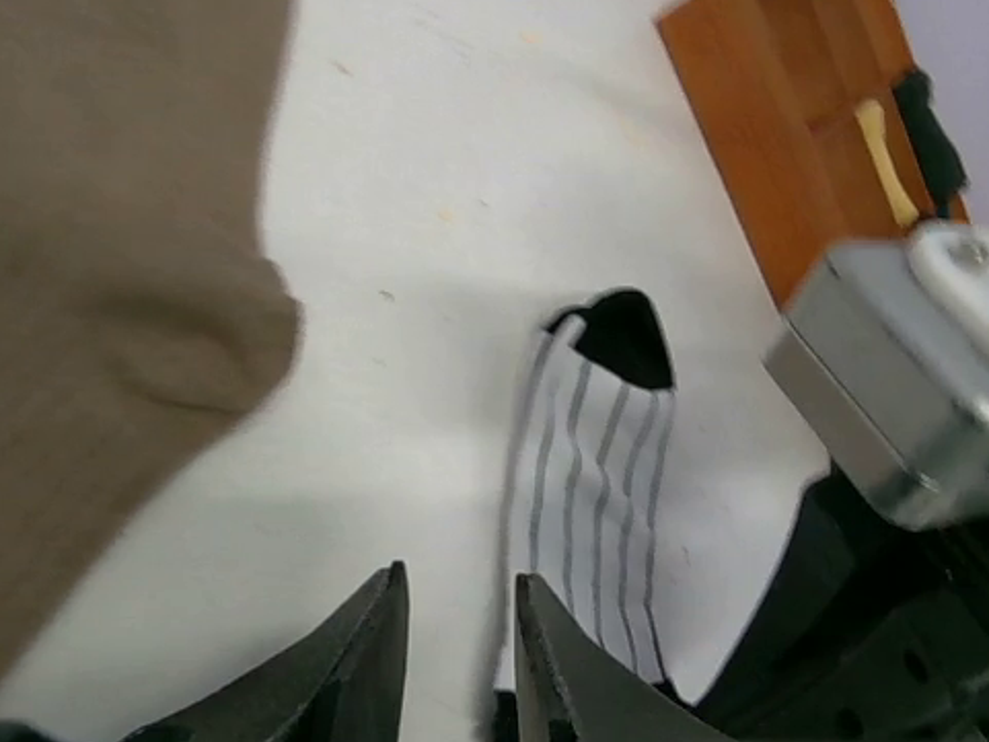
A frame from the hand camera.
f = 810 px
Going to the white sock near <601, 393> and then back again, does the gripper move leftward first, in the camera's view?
no

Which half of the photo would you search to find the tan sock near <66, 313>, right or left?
left

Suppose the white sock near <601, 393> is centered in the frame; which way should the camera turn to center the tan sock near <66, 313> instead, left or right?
left

